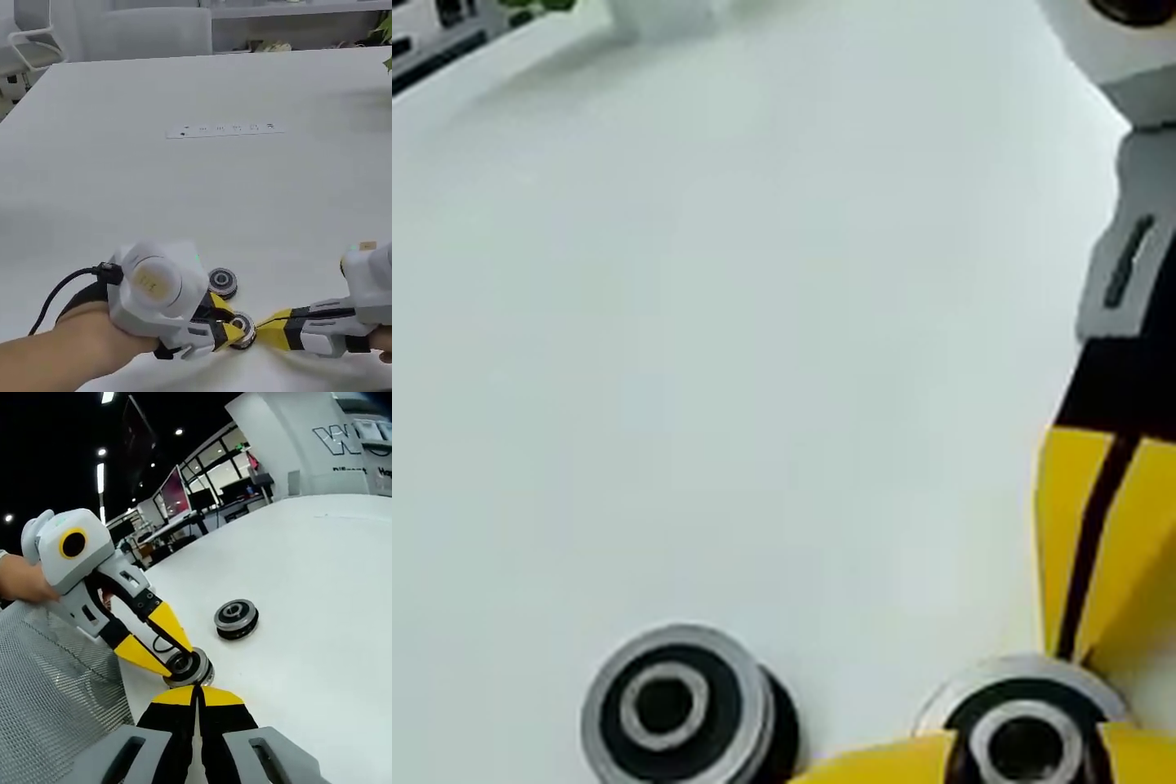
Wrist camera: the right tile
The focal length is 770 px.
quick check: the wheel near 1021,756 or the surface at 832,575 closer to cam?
I'd say the wheel near 1021,756.
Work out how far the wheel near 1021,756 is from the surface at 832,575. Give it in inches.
About 2.7 in apart.
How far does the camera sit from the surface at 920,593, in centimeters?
Close to 17.0 cm.
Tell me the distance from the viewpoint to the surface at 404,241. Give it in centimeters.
Roughly 46.1 cm.
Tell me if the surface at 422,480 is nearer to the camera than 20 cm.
no
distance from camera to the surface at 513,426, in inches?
Depth: 10.4 in.
